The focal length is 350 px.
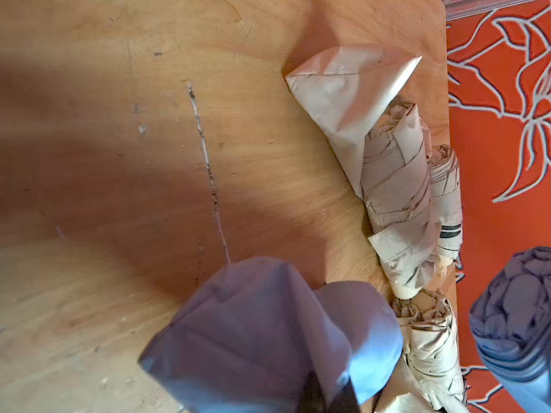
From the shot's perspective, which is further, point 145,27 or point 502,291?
point 502,291

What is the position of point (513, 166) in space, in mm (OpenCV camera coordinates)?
(458, -72, 613)

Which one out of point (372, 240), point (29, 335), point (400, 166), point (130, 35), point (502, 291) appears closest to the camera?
point (29, 335)

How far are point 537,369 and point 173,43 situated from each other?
20.6 centimetres

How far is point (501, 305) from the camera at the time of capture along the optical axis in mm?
163

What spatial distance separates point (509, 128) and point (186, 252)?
0.678 m

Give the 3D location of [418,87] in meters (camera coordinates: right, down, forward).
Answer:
(0.194, -0.150, 0.443)

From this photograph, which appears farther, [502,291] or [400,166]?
[400,166]

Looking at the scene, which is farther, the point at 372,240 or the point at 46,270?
the point at 372,240

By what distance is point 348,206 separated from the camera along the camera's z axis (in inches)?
11.00

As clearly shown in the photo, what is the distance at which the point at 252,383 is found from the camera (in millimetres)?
97

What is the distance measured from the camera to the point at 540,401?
0.148m

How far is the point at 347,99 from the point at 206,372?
16.0 cm

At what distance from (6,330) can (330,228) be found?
185 mm

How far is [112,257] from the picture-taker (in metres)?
0.134

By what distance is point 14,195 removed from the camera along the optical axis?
113mm

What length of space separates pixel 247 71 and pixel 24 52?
0.316ft

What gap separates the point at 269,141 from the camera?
0.201 m

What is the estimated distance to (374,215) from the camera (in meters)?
0.287

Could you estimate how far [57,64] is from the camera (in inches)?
4.75

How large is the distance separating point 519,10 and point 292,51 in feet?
1.988

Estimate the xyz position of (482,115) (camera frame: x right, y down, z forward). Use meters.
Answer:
(0.407, -0.167, 0.632)

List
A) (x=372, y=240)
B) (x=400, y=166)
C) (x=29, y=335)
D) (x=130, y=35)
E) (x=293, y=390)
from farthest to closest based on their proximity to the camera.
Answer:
(x=372, y=240) > (x=400, y=166) > (x=130, y=35) > (x=29, y=335) > (x=293, y=390)
